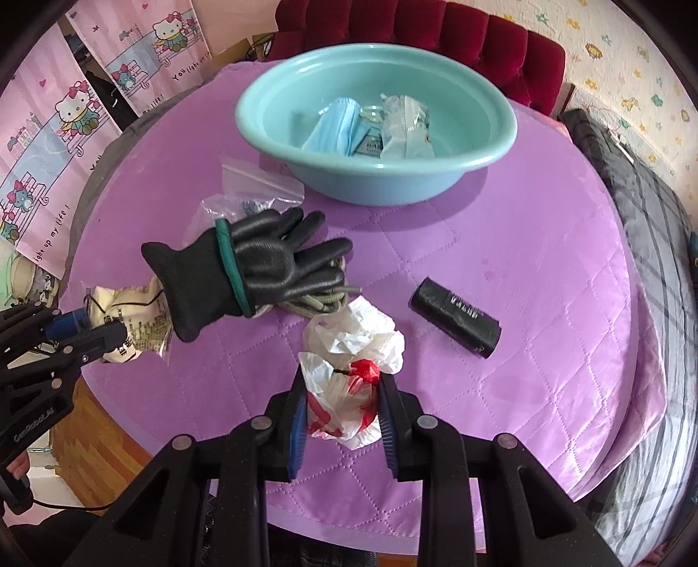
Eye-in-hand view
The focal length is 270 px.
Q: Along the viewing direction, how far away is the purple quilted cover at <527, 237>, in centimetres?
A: 22.6cm.
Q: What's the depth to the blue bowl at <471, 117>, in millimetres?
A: 223mm.
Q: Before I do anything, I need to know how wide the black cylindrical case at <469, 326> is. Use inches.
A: 1.1in.
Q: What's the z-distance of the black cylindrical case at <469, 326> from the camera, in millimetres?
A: 184mm.
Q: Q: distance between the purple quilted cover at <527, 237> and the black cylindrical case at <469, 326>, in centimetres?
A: 13.6cm.
